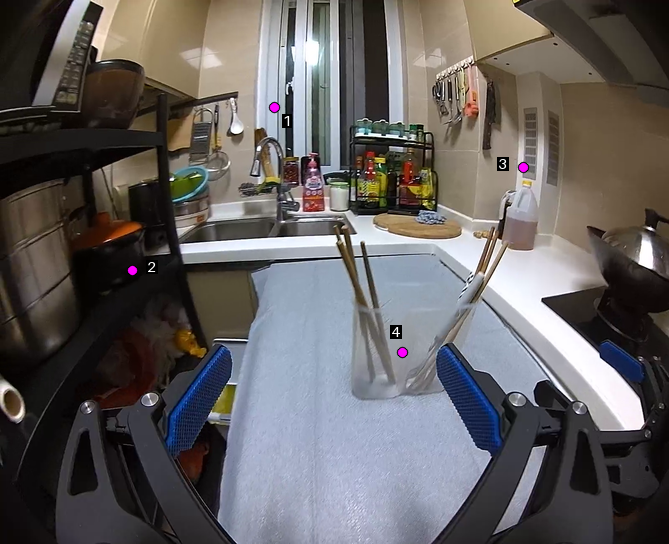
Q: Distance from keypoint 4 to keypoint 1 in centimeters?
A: 135.0
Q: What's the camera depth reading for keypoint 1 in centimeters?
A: 114.0
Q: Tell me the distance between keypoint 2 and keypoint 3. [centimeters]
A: 136.1
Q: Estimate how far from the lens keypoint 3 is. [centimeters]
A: 75.4
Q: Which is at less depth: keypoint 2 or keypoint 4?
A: keypoint 4
